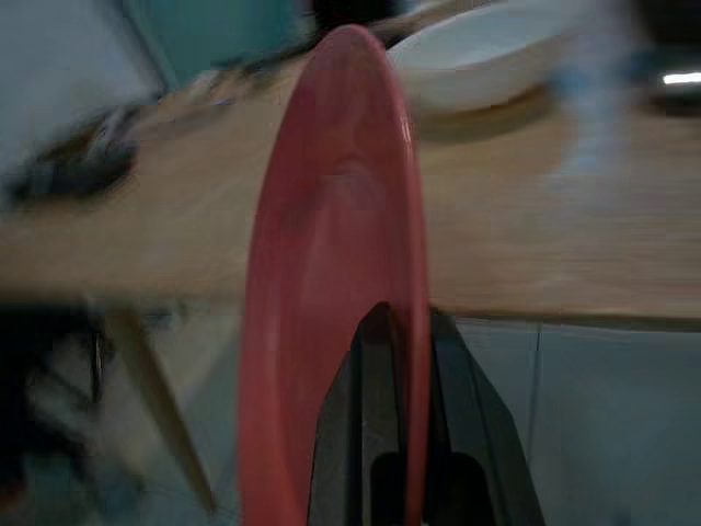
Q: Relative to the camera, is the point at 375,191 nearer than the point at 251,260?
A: yes
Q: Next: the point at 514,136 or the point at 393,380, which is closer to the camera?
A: point at 393,380
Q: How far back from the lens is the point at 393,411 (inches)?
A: 2.8
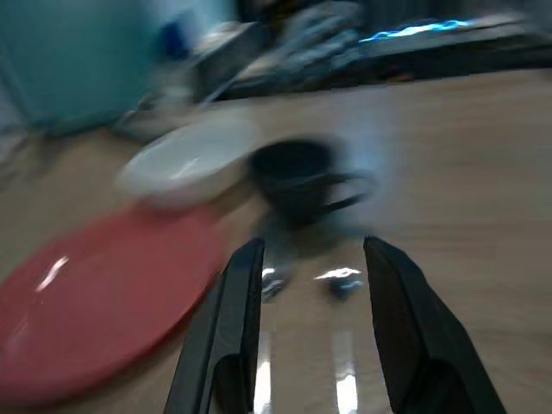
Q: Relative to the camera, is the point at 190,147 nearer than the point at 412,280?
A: no
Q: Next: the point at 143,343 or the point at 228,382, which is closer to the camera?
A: point at 228,382
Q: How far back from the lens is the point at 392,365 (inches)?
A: 3.2
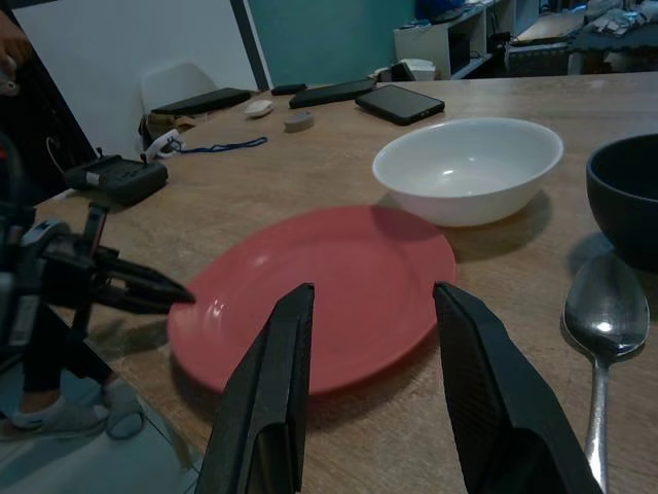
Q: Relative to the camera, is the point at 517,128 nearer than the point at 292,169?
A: yes
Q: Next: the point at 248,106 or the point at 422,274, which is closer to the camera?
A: point at 422,274
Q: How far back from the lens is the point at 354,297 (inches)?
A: 11.8
